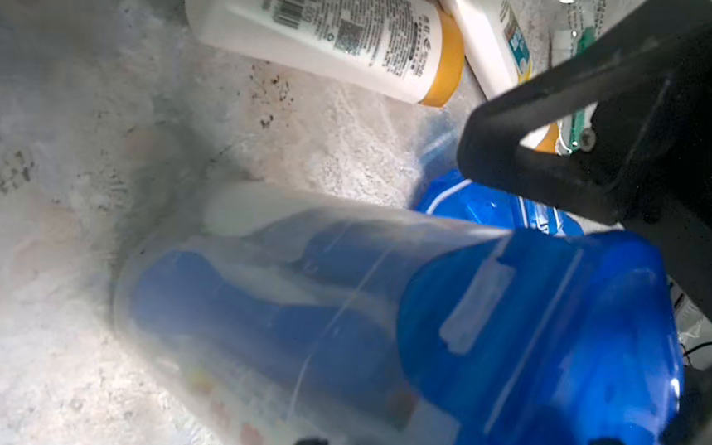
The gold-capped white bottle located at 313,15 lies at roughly 7.4 inches from the camera.
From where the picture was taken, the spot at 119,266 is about 7.5 inches away.
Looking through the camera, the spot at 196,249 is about 6.8 inches away.
